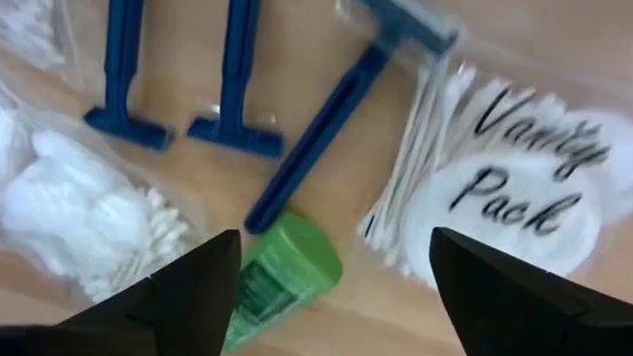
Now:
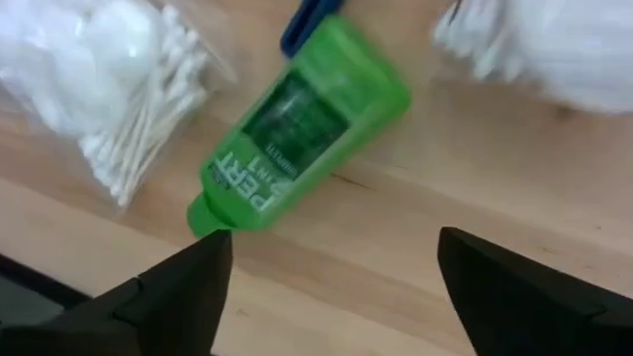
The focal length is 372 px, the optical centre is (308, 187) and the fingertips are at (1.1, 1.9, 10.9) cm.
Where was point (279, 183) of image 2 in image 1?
[249, 327]
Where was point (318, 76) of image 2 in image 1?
[273, 267]
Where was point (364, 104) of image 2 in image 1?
[306, 287]
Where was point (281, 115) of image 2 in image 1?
[247, 288]
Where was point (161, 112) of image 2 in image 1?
[149, 265]
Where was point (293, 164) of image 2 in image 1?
[257, 317]
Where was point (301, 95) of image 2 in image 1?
[261, 278]
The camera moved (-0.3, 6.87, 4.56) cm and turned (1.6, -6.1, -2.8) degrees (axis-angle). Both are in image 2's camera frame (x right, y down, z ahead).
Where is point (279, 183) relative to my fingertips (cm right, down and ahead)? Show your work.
In image 1: (249, 327)
Lens distortion: small
Without the rotation = (249, 327) rotated by (-1.6, 6.1, 2.8) degrees = (282, 335)
Disparity in y = 335 − 183 = 152 px
Pixels from centre = 335 − 187 = 148 px
Depth = (focal length × move down − pixels from centre × move ahead) / disparity = (372 × 6.87 − 148 × 4.56) / 152 = (2555.64 − 674.88) / 152 = 1880.76 / 152 = 12.4 cm
Right of the camera = (x − centre x) × depth / focal length = (279 − 308) × 12.4 / 372 = -1.0 cm
Down from the camera = (y − centre y) × depth / focal length = (183 − 187) × 12.4 / 372 = -0.1 cm
Offset = (right, down, depth) − fingertips = (-1.0, -0.1, 12.4) − (1.1, 1.9, 10.9) = (-2.1, -2.0, 1.5) cm
Between the fingers? no
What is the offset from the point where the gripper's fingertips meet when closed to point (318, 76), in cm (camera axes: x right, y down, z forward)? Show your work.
In image 1: (273, 267)
Lens distortion: small
Without the rotation = (273, 267) rotated by (-1.6, 6.1, 2.8) degrees = (308, 277)
Disparity in y = 277 − 76 = 201 px
Pixels from centre = 277 − 187 = 90 px
Depth = (focal length × move down − pixels from centre × move ahead) / disparity = (372 × 6.87 − 90 × 4.56) / 201 = (2555.64 − 410.4) / 201 = 2145.24 / 201 = 10.7 cm
Right of the camera = (x − centre x) × depth / focal length = (318 − 308) × 10.7 / 372 = 0.3 cm
Down from the camera = (y − centre y) × depth / focal length = (76 − 187) × 10.7 / 372 = -3.2 cm
Offset = (right, down, depth) − fingertips = (0.3, -3.2, 10.7) − (1.1, 1.9, 10.9) = (-0.8, -5.1, -0.2) cm
Between the fingers? no
